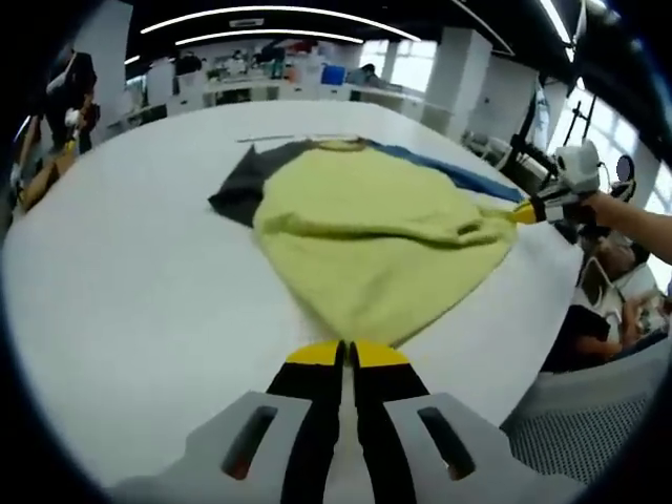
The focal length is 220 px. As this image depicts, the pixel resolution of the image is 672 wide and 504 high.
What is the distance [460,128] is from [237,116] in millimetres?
3898

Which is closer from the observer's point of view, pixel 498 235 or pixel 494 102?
pixel 498 235

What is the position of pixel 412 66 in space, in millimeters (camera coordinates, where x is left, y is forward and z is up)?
(-1437, 3480, 3921)

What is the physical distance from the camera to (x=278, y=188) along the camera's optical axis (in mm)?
264

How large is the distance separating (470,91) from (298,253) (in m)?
4.341

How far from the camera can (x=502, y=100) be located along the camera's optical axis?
2703 millimetres

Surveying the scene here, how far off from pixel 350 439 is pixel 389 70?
19.530 ft

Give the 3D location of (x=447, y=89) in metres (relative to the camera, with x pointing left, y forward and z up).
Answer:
(-1.760, 2.830, 2.725)

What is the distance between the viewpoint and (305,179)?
0.289 m

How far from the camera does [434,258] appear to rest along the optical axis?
212 mm

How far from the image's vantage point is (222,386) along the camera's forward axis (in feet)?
0.366

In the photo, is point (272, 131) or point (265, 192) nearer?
point (265, 192)

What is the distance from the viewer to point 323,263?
0.620 ft

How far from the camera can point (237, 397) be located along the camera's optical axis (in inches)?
4.29

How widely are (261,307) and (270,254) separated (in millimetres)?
53

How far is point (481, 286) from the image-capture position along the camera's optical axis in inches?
8.26

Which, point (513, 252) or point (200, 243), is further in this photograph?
point (513, 252)

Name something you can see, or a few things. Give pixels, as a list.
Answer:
- white worktop (126, 285)
